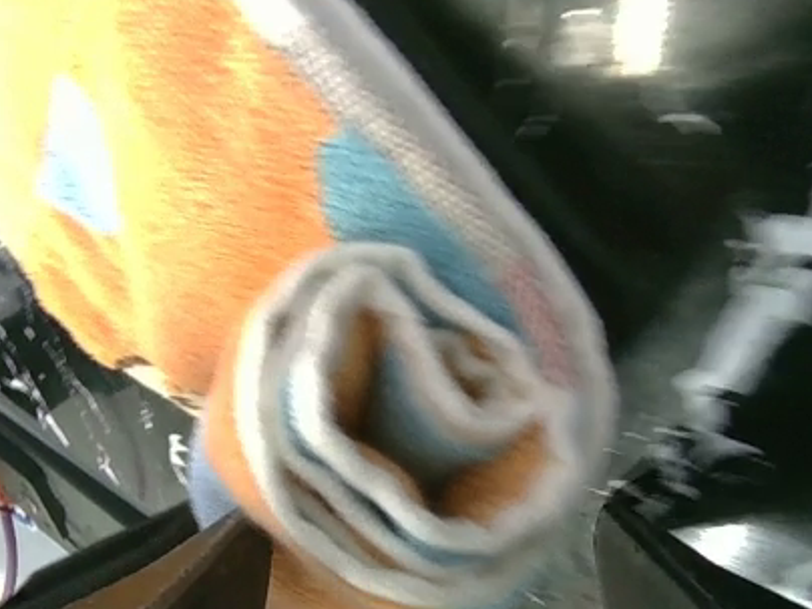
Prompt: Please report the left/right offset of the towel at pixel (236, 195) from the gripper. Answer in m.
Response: 0.031 m to the left

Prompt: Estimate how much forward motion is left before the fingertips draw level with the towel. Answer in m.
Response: About 0.028 m

